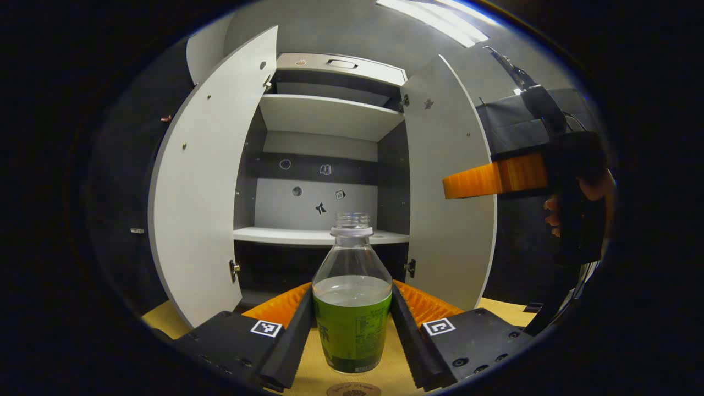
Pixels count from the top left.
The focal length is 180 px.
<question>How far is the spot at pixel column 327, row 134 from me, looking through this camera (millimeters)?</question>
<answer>704 mm</answer>
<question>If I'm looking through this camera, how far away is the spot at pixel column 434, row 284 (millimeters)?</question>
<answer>353 mm</answer>
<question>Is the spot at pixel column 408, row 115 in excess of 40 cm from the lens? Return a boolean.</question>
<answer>True</answer>
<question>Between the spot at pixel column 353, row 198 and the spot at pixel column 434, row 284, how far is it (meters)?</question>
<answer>0.484 m</answer>
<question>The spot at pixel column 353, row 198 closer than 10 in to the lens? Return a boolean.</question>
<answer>False</answer>
